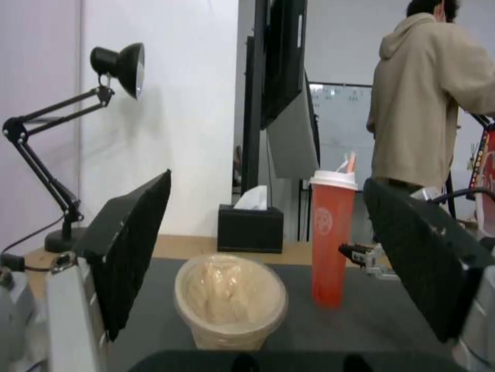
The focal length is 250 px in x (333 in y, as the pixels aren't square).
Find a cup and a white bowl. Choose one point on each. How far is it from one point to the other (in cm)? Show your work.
Cup: at (334, 189), depth ≈ 44.0 cm
White bowl: at (231, 298), depth ≈ 40.9 cm
Gap in the image plane ≈ 22.6 cm
Depth gap = 44.0 - 40.9 = 3.1 cm
Straight-line distance = √(gap in the image plane² + depth gap²) = √(22.6² + 3.1²) = 22.8 cm
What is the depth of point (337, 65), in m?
2.92
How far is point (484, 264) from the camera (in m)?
0.07
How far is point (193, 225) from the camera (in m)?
0.88
